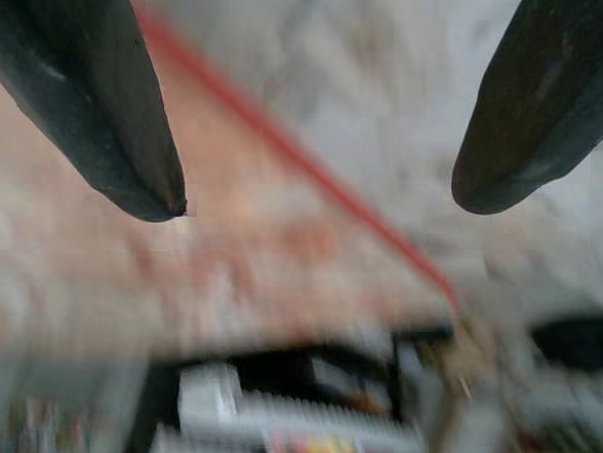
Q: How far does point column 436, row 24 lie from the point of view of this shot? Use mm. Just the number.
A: 897
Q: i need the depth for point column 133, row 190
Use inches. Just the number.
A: 3.1
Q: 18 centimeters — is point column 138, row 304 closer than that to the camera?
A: no
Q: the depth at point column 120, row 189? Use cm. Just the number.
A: 7.6
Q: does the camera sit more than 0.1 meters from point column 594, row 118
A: no
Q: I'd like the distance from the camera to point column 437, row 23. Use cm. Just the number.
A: 89.4
